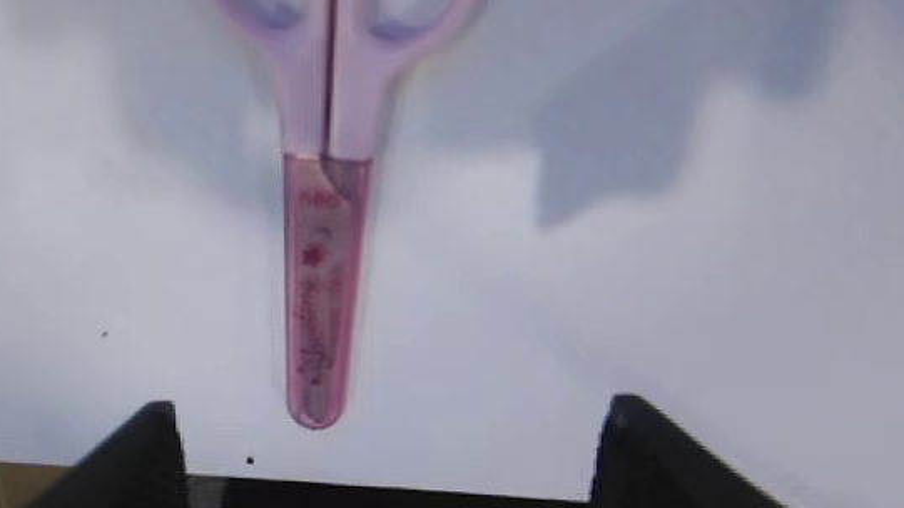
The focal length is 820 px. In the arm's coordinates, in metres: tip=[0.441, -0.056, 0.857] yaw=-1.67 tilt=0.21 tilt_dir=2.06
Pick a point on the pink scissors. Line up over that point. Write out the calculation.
Pink scissors: at (330, 132)
Going straight down, the gripper lands at: (432, 215)
Gap right in the image ~ -0.021 m
Gap up in the image ~ 0.019 m
Image right, in the arm's axes = (cos(yaw), sin(yaw)) = (cos(-1.67), sin(-1.67)) = (-0.099, -0.995)
Image up, in the arm's axes = (-sin(yaw), cos(yaw)) = (0.995, -0.099)
Move = gap right * image right + gap up * image up = -0.021 * (-0.099, -0.995) + 0.019 * (0.995, -0.099) = (0.021, 0.019) m
New position = tip + move = (0.441, -0.056) + (0.021, 0.019) = (0.462, -0.037) m
Distance to move = sqrt(0.021**2 + 0.019**2) = 0.028 m
Already lined up (within 0.02 m)? 0.028 >= 0.02, so no
